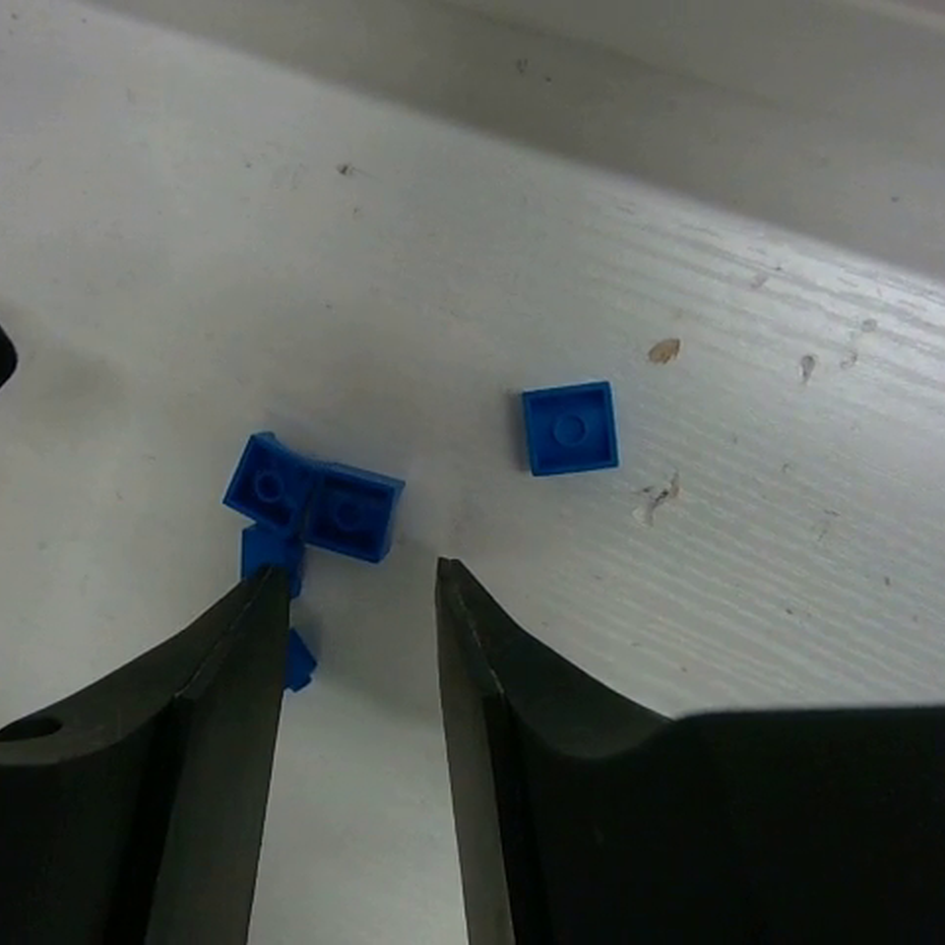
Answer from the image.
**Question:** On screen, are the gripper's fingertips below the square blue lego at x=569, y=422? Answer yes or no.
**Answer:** Yes

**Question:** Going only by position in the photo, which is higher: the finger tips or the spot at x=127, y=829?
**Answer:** The finger tips

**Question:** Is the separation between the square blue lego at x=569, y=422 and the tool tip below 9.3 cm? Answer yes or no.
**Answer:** Yes

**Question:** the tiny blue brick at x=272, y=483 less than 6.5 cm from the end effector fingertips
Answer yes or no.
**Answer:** Yes

